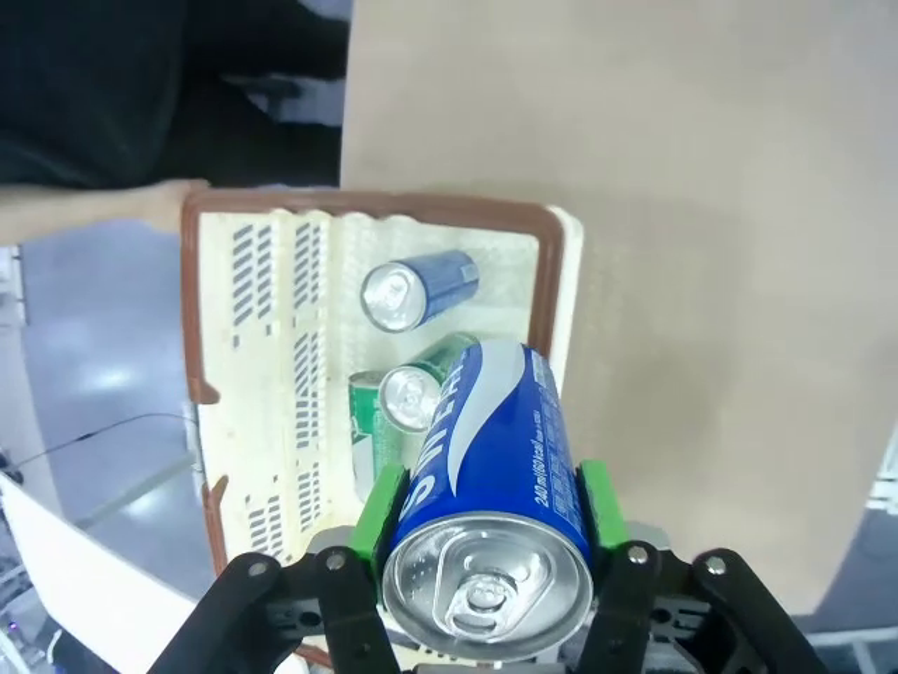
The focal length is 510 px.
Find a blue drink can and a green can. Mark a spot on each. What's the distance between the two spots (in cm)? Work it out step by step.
Blue drink can: pixel (407, 291), depth ≈ 34.7 cm
Green can: pixel (410, 386), depth ≈ 36.6 cm
Offset across the image ≈ 6.7 cm
Depth offset = 36.6 − 34.7 = 1.9 cm
Distance = √(offset across the image² + depth offset²) = √(6.7² + 1.9²) = 7.0 cm
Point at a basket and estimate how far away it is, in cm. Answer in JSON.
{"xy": [275, 263], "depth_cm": 41.4}
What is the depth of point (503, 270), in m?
0.453
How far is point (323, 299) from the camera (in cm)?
50.0
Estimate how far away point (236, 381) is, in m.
0.383
